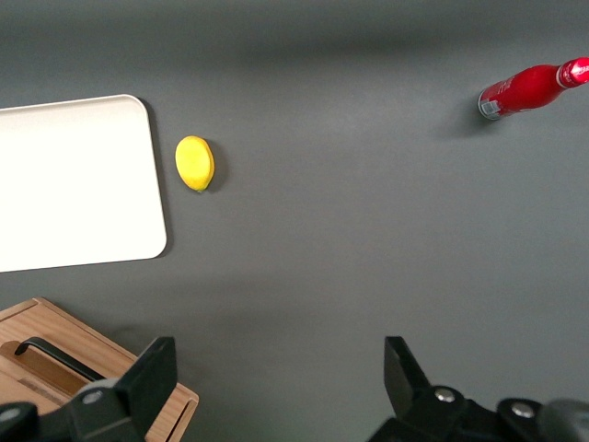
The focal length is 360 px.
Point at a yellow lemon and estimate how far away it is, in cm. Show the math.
Position in the image: (195, 163)
Edges: (186, 137), (203, 189)
Apparent size = sqrt((203 - 186)**2 + (189 - 137)**2) = 55 px
Real size ~ 8.3 cm
Depth = focal length * real size / apparent size = 360 * 8.3 / 55 = 54.3 cm
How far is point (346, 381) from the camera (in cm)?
63.0
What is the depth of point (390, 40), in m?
0.547
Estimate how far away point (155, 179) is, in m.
0.584
